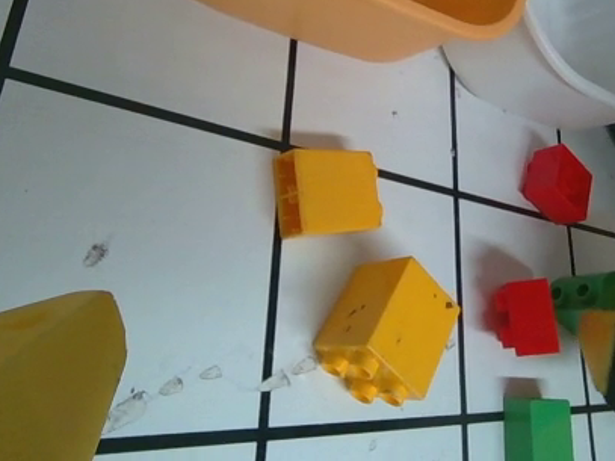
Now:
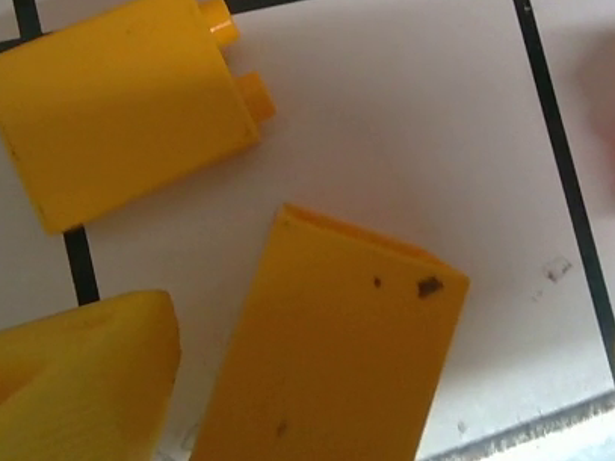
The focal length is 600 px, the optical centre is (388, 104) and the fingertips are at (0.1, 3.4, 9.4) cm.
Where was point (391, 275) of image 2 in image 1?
[439, 294]
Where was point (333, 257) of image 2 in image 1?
[423, 280]
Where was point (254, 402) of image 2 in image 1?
[391, 326]
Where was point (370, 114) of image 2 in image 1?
[399, 240]
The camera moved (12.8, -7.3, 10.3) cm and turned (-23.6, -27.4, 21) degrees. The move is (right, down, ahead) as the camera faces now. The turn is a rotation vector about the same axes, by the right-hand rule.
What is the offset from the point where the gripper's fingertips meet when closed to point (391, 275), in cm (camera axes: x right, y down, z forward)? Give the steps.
Same point in image 1: (439, 294)
Lens distortion: small
Without the rotation = (439, 294) rotated by (23.6, 27.4, -21) degrees = (787, -43)
Shift in x = 787 - 391 = 396 px
Pixels from centre = 787 - 388 = 399 px
Depth = (focal length * move right - pixels from centre * move ahead) / shift = (600 * 12.8 - 399 * 10.3) / 396 = (7680 - 4109.7) / 396 = 3570.3 / 396 = 9.0 cm
Right of the camera = (x - centre x) * depth / focal length = (391 - 388) * 9.0 / 600 = 0.0 cm
Down from the camera = (y - centre y) * depth / focal length = (275 - 104) * 9.0 / 600 = 2.6 cm
Offset = (right, down, depth) - fingertips = (0.0, 2.6, 9.0) - (0.1, 3.4, 9.4) = (-0.1, -0.8, -0.4) cm
Would the fingertips close on that exact spot? yes
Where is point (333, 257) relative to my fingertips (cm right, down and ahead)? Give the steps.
Same point in image 1: (423, 280)
Lens distortion: small
Without the rotation = (423, 280) rotated by (23.6, 27.4, -21) degrees = (761, -51)
Shift in x = 761 - 333 = 428 px
Pixels from centre = 761 - 388 = 373 px
Depth = (focal length * move right - pixels from centre * move ahead) / shift = (600 * 12.8 - 373 * 10.3) / 428 = (7680 - 3841.9) / 428 = 3838.1 / 428 = 9.0 cm
Right of the camera = (x - centre x) * depth / focal length = (333 - 388) * 9.0 / 600 = -0.8 cm
Down from the camera = (y - centre y) * depth / focal length = (257 - 104) * 9.0 / 600 = 2.3 cm
Offset = (right, down, depth) - fingertips = (-0.8, 2.3, 9.0) - (0.1, 3.4, 9.4) = (-0.9, -1.1, -0.4) cm
Would the fingertips close on that exact spot? maybe
